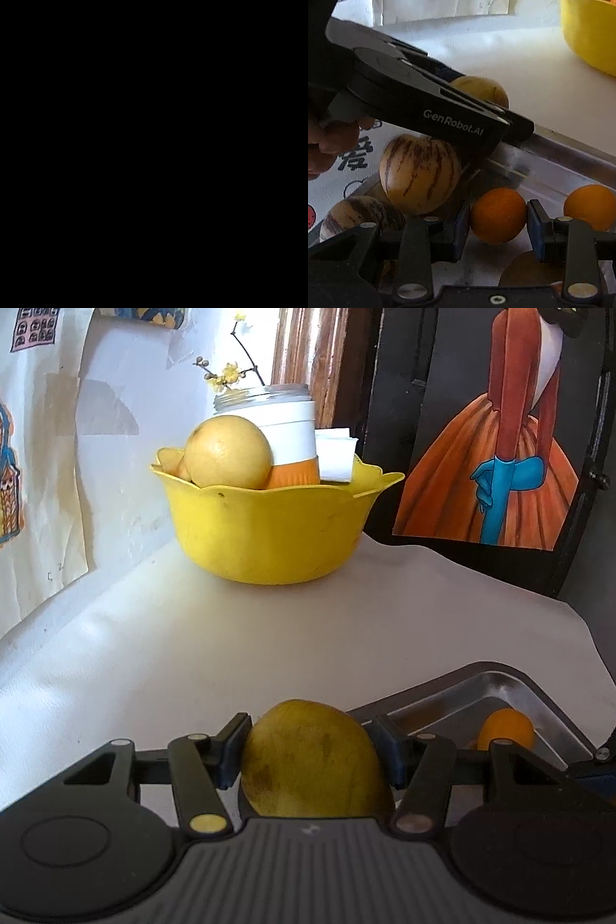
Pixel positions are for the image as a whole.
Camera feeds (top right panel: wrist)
Width of the small orange @ (498,215) please.
A: 1.4 cm
B: 13.5 cm
C: 3.0 cm
D: 6.3 cm

C

What distance separates the small orange @ (498,215) from the camera?
A: 49.5 cm
B: 6.9 cm
C: 13.3 cm
D: 25.7 cm

C

